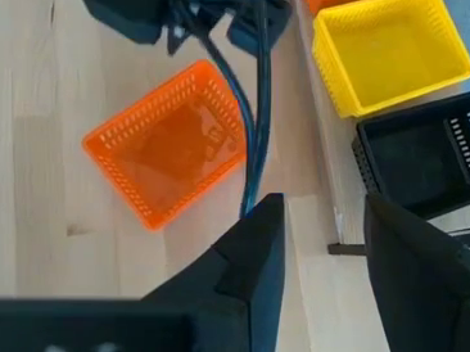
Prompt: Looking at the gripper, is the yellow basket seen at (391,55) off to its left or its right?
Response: I'm going with right.

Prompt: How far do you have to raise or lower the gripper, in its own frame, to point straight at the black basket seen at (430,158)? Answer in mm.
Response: The gripper's vertical error to the black basket seen at (430,158), expressed in its own frame, is 131 mm down.

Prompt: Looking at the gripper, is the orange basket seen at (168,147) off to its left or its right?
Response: I'm going with left.

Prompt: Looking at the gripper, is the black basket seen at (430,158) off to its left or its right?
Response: I'm going with right.

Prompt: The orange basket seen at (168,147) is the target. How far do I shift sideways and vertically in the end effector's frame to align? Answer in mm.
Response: It's 135 mm left and 110 mm down in the gripper's frame.

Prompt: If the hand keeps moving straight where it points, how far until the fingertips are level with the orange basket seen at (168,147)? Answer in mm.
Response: Around 342 mm forward.

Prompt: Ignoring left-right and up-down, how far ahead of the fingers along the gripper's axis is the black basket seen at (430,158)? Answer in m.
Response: Approx. 0.359 m.

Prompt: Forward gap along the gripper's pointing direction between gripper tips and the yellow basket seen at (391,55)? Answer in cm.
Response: About 40.8 cm, forward only.

